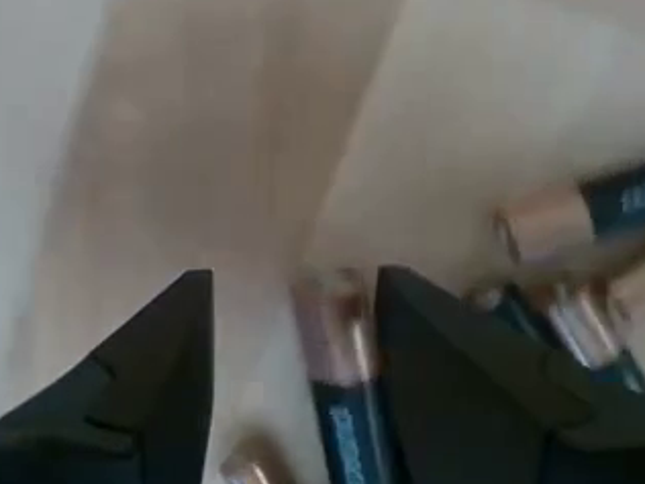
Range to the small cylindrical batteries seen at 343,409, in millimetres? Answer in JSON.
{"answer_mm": 119}
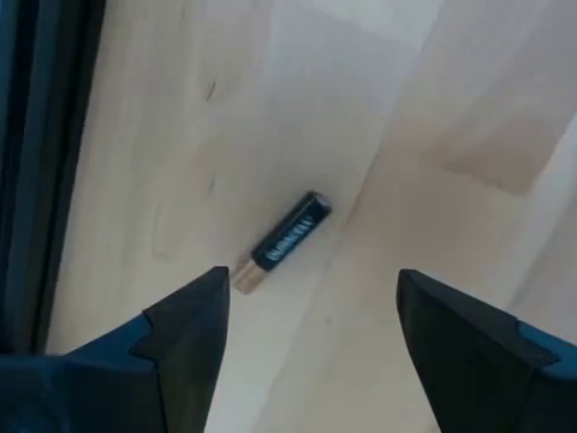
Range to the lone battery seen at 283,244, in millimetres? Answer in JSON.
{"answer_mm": 133}
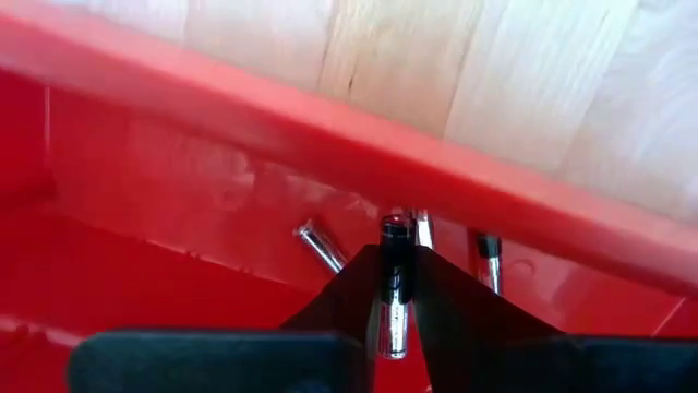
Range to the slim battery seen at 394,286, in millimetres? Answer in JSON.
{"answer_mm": 100}
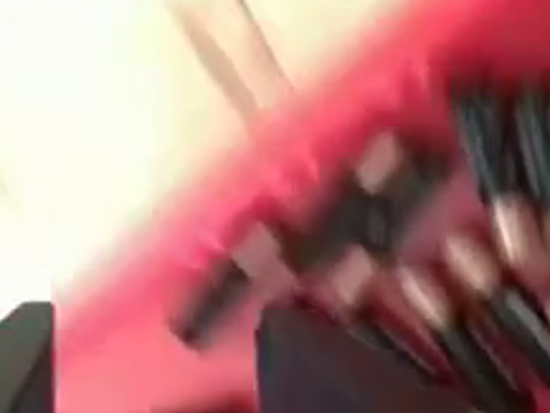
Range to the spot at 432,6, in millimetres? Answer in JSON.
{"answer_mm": 197}
